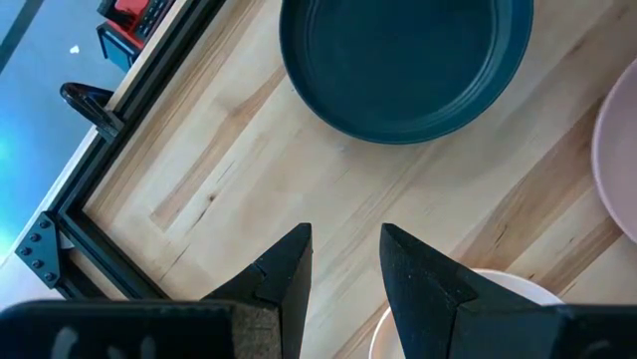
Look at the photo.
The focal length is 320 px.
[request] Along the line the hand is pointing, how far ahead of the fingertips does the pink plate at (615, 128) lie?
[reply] About 6.5 inches along the axis.
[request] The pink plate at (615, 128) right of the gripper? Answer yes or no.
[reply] Yes
